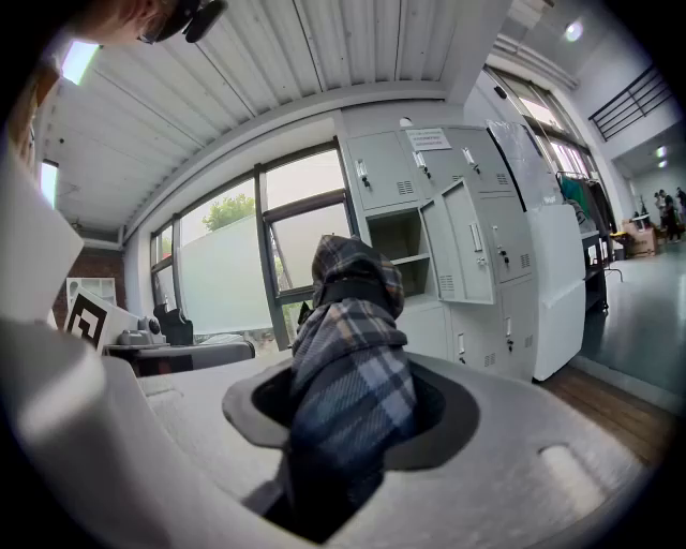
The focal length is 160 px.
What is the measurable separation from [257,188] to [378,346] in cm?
204.4

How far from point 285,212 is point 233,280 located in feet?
3.329

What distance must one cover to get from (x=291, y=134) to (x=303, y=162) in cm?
35.3

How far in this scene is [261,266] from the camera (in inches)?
64.25

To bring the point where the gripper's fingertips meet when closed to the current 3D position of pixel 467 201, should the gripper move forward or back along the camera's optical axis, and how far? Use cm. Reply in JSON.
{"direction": "forward", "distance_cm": 33.4}

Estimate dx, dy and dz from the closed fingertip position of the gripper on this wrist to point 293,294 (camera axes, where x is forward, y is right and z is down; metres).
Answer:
(1.387, -0.482, 0.169)

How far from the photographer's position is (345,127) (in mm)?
1205

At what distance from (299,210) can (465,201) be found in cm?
145.1

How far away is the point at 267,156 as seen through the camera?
1544 millimetres

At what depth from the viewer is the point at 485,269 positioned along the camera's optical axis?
42.7cm

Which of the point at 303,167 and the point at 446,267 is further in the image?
the point at 303,167

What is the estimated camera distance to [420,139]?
0.670 meters

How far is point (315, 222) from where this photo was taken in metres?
1.604

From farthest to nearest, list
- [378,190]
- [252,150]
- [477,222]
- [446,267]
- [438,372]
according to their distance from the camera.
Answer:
1. [252,150]
2. [378,190]
3. [446,267]
4. [477,222]
5. [438,372]

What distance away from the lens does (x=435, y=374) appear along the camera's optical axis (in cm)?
6.0

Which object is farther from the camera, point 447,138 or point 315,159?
point 315,159

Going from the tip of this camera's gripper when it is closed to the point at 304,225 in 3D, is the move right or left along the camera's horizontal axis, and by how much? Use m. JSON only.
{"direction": "left", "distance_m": 0.403}

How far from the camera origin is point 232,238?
67.27 inches

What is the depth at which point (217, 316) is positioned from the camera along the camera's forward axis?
172.7 cm

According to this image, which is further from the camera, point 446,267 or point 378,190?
point 378,190

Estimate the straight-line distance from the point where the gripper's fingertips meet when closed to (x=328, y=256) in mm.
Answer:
64

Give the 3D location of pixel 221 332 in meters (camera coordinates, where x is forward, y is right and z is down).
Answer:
(1.715, -1.586, 0.798)

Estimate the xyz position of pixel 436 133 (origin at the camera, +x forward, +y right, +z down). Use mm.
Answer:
(656, 509, -759)

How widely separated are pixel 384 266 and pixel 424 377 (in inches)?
2.81

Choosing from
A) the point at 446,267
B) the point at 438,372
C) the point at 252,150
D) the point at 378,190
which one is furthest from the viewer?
the point at 252,150

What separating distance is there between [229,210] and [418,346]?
2370 mm

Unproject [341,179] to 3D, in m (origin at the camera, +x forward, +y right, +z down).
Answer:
(1.558, -0.031, -0.958)
